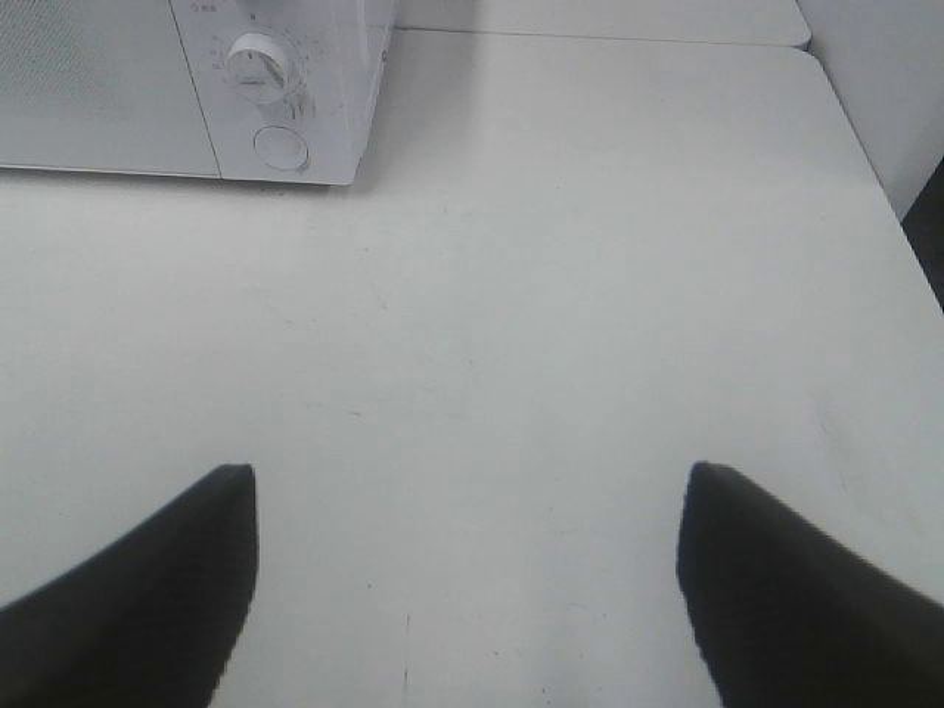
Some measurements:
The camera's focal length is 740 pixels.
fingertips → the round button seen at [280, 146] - 42.3 cm
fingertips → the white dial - 37.8 cm
